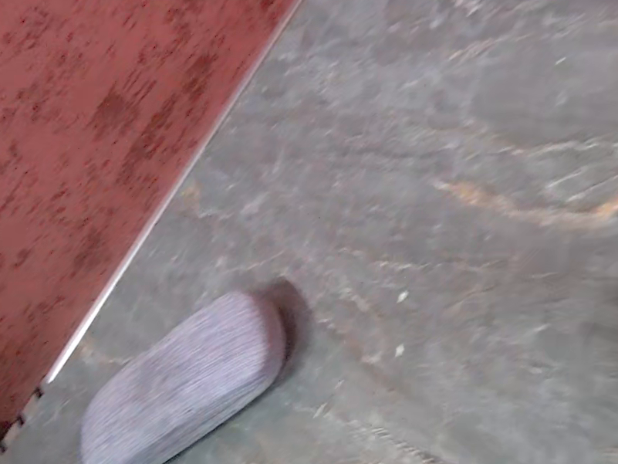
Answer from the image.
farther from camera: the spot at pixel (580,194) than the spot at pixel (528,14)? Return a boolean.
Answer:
False
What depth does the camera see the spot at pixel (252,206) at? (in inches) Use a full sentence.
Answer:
Looking through the camera, the spot at pixel (252,206) is about 15.4 in away.
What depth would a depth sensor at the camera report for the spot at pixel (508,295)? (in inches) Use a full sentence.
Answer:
The spot at pixel (508,295) appears at a camera distance of 9.8 in.
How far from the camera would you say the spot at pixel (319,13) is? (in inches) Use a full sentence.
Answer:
Looking through the camera, the spot at pixel (319,13) is about 17.0 in away.
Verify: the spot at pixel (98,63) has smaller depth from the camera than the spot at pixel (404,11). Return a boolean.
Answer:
False
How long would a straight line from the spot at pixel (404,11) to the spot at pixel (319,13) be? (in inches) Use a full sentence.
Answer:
The spot at pixel (404,11) and the spot at pixel (319,13) are 3.2 in apart.
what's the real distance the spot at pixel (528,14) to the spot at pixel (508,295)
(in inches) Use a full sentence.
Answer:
The straight-line distance between the spot at pixel (528,14) and the spot at pixel (508,295) is 6.4 in.
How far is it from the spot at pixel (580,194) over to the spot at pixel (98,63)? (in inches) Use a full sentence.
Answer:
A straight line from the spot at pixel (580,194) to the spot at pixel (98,63) would be 15.3 in long.
